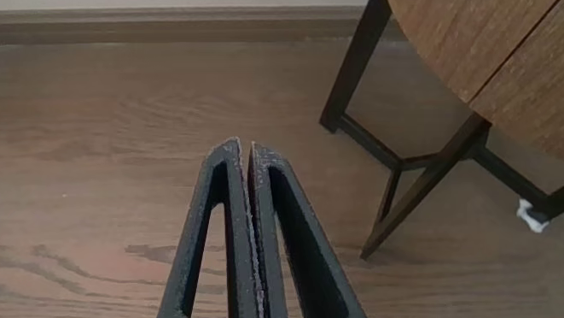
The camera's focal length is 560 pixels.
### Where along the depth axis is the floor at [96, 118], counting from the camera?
approx. 35.6 inches

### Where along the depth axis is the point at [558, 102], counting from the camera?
approx. 16.1 inches

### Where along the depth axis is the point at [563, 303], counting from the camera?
approx. 34.9 inches

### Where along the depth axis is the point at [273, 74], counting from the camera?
approx. 38.8 inches

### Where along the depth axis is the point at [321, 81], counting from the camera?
approx. 39.0 inches

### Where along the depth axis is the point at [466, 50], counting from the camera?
approx. 17.2 inches

